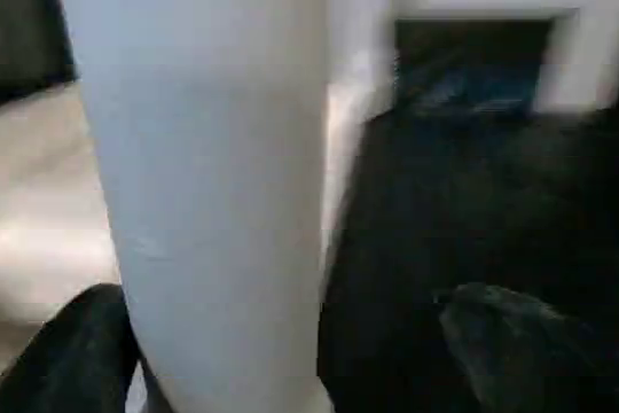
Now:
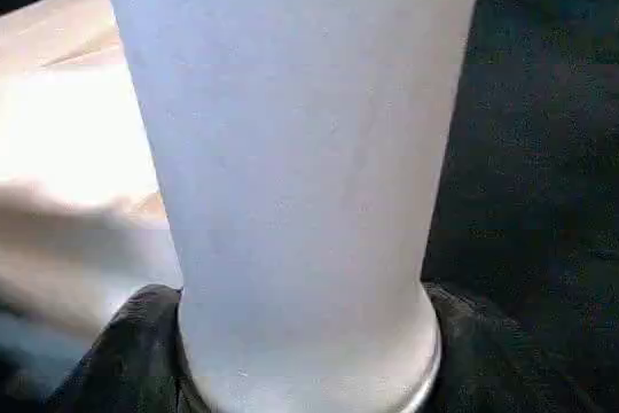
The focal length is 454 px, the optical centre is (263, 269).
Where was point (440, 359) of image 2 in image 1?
out of view
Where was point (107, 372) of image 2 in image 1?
on the gripper
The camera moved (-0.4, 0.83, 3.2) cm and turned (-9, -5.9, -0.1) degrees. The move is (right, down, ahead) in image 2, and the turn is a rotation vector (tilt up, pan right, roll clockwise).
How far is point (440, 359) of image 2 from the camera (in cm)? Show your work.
In image 1: out of view, so can't triangulate
Estimated depth ≈ 8.7 cm
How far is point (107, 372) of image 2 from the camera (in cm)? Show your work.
In image 1: it moves with the camera, so can't triangulate
Estimated depth ≈ 7.0 cm
